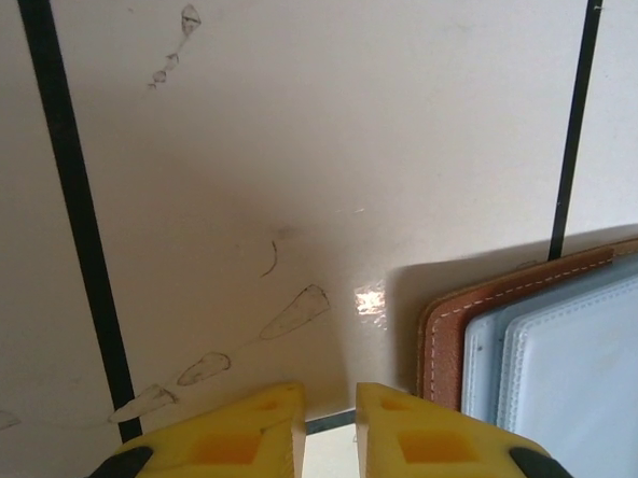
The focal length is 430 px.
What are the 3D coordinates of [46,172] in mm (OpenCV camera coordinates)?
(-42, -10, 65)

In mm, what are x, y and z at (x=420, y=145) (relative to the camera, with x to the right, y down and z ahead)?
(20, -18, 83)

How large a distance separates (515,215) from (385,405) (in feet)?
0.169

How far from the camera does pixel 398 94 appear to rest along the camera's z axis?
0.259 ft

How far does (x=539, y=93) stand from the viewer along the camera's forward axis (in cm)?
8.8

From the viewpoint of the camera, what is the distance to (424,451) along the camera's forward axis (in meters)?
0.070

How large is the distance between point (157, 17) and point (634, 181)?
0.364 ft

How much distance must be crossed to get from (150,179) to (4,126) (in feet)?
0.068

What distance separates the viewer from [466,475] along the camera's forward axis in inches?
2.20

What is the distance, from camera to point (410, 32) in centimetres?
7.6

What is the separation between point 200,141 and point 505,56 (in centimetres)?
6.1

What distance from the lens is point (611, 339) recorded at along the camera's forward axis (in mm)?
100

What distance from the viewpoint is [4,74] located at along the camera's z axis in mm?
60

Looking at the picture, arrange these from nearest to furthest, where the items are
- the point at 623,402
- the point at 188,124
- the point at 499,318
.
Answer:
1. the point at 188,124
2. the point at 499,318
3. the point at 623,402

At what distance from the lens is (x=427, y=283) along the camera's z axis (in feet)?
0.307

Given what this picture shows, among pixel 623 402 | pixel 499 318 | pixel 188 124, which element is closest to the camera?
pixel 188 124

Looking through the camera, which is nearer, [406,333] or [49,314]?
[49,314]

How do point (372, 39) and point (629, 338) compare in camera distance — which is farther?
point (629, 338)

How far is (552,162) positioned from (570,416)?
0.063 meters

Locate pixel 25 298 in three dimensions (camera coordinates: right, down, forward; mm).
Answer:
(-48, 10, 70)

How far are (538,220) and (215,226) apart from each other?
7.3 centimetres

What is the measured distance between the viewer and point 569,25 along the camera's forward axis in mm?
85

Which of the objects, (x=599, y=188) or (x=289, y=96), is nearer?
(x=289, y=96)
